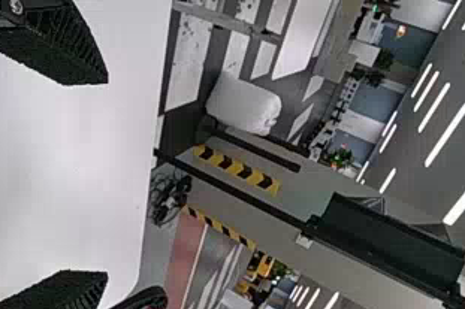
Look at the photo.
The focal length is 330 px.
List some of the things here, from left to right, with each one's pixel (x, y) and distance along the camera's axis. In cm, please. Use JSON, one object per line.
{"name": "black cable bundle", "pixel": [168, 193], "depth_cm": 266.9}
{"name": "white chair", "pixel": [245, 106], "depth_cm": 248.5}
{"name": "black metal pole", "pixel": [292, 166], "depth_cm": 249.6}
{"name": "green potted plant", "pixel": [374, 78], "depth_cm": 1177.3}
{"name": "green potted plant", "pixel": [385, 60], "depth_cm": 1141.9}

